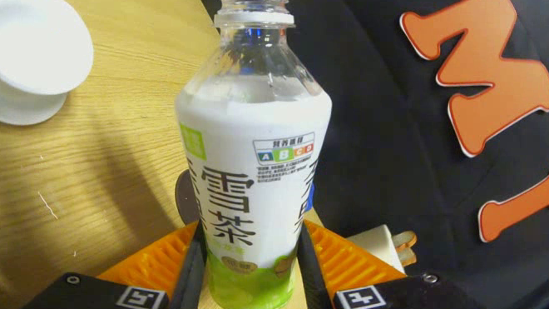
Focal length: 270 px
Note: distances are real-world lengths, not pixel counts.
Straight-line distance, pixel (x=140, y=149) to pixel (x=416, y=231): 56.2 cm.
From where the picture was taken, pixel (x=416, y=231) is about 51.6 cm away.
The z-distance from the camera to pixel (x=249, y=180) is 8.3 cm.
Given pixel (x=432, y=57) and pixel (x=140, y=149), the farther one from the lens is pixel (x=432, y=57).
Seen from the camera, pixel (x=374, y=236) lies at a depth of 48.4 cm.
Of the pair pixel (x=106, y=247) and pixel (x=268, y=174), the one farther out is pixel (x=106, y=247).
Measured point to point, pixel (x=432, y=57) and pixel (x=106, y=247) are 58.7 cm apart.
